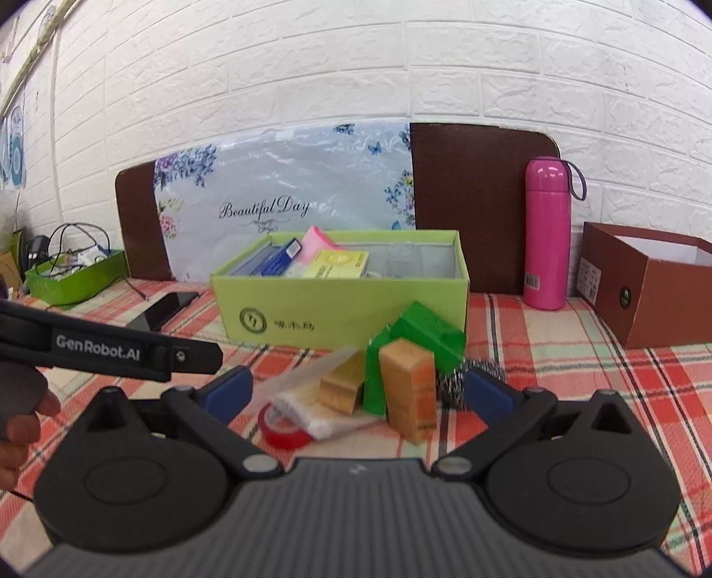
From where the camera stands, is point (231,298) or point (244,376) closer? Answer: Point (244,376), it seems.
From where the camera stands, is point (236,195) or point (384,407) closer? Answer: Point (384,407), it seems.
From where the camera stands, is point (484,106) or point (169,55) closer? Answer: Point (484,106), it seems.
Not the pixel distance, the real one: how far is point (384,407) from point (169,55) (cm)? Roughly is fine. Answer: I'd say 70 centimeters.
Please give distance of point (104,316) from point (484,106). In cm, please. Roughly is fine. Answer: The distance is about 69 centimeters.
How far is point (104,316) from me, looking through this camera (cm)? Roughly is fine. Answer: Somewhere near 46 centimeters.
